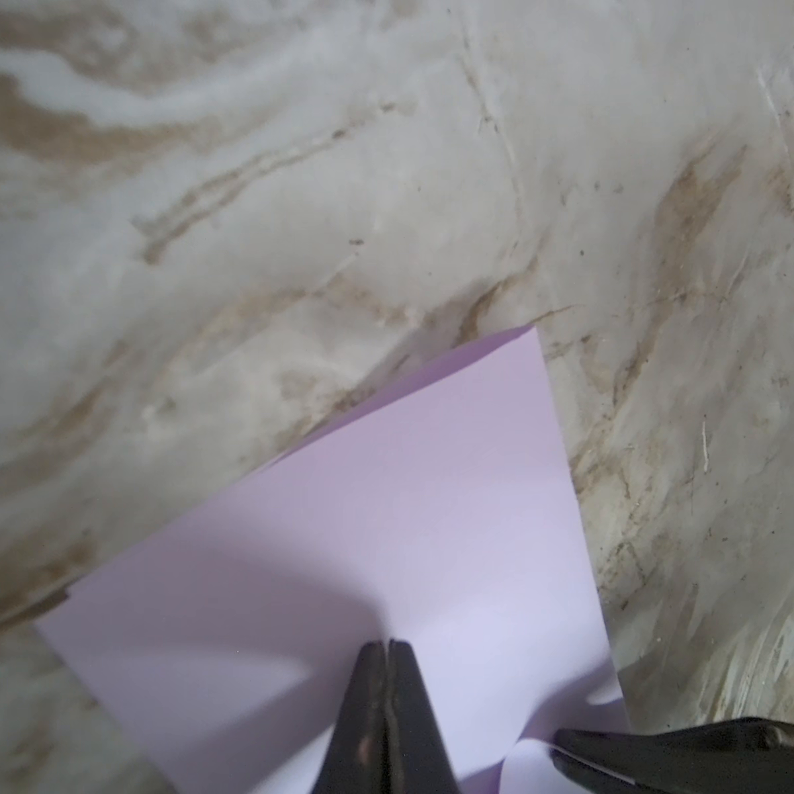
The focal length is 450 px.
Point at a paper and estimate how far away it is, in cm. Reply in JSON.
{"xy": [409, 530], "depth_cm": 9.5}
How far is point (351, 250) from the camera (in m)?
0.09
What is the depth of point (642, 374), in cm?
13.4
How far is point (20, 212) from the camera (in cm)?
6.1
